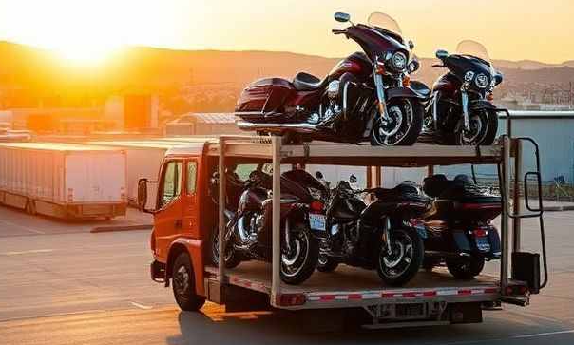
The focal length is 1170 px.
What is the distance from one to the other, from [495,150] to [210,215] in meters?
4.01

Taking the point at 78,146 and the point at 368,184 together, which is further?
the point at 78,146

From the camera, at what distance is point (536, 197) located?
44881 millimetres

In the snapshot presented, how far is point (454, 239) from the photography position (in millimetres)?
14751

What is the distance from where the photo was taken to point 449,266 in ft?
50.0

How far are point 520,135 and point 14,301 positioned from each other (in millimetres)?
39521

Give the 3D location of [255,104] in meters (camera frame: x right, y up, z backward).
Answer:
(-0.43, 0.93, -15.88)

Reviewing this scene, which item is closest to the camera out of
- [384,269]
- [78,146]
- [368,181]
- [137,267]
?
[384,269]

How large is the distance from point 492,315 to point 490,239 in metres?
1.73

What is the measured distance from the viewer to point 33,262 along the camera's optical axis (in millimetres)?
24682

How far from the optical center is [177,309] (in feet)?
55.2

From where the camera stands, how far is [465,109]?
1487 cm

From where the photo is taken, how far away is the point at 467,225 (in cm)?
1490

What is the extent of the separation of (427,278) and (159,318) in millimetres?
3781

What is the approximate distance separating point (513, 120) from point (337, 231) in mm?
41306

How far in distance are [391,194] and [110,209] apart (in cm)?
2249

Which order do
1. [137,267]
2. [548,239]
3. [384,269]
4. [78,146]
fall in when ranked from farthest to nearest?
[78,146] > [548,239] > [137,267] > [384,269]

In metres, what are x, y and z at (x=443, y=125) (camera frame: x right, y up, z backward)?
(2.04, 0.61, -15.24)

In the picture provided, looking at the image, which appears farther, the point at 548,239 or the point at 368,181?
the point at 548,239

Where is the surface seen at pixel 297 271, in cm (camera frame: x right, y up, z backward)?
(13, -115, -1358)

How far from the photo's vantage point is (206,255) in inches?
611

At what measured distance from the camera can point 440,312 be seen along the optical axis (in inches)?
540

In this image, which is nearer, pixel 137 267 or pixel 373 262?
pixel 373 262
